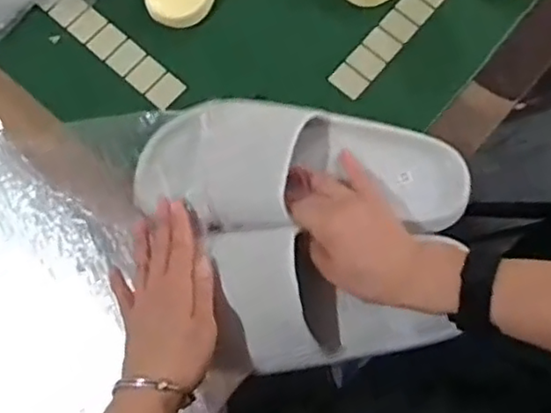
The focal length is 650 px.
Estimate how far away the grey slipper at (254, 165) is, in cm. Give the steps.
Opposite edges: (137, 165), (468, 167)
True span parallel to the image plane ~ 27.7 cm
Span in the image = sqrt((468 - 137)**2 + (167 - 165)**2) = 331 px
Distance from the camera = focal length * true span / span in the image = 650 * 27.7 / 331 = 54.4 cm
